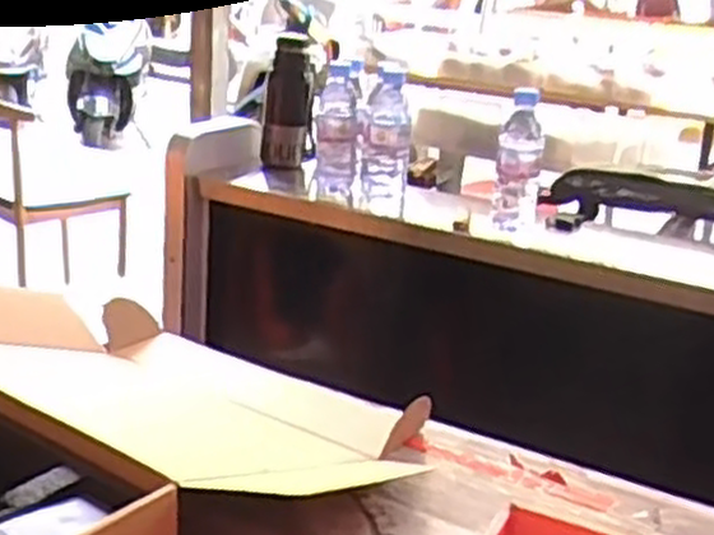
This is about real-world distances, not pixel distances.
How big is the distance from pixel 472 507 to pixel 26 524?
13.70 inches

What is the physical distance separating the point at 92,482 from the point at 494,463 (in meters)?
0.36

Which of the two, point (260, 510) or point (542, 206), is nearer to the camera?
point (260, 510)

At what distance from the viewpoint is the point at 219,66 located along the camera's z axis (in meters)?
2.68

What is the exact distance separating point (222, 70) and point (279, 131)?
50.46 inches

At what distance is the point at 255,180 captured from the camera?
1.48m

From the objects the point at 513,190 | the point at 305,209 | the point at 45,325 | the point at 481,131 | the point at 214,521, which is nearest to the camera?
the point at 214,521

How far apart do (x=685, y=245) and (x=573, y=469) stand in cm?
53.5

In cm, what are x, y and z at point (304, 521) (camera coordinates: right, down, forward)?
(-4.2, 19.9, 74.4)

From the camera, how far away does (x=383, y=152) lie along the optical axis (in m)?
1.36

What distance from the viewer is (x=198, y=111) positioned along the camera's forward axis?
284.2 cm

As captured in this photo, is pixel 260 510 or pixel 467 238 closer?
pixel 260 510

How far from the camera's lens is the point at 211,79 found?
272.4 cm

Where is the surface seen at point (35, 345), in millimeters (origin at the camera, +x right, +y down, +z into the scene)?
(-322, 78, 943)

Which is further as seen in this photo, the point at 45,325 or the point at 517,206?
the point at 517,206

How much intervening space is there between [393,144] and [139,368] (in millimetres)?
548

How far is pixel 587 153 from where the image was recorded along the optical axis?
155.4 centimetres

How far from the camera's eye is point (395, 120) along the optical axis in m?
1.34

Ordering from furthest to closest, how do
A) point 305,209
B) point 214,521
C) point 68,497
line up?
1. point 305,209
2. point 214,521
3. point 68,497

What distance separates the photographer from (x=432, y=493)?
794 mm

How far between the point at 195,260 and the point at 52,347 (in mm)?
550

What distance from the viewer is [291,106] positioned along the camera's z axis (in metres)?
1.49

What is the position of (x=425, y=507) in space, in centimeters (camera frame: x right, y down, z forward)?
(5.6, 19.6, 77.6)
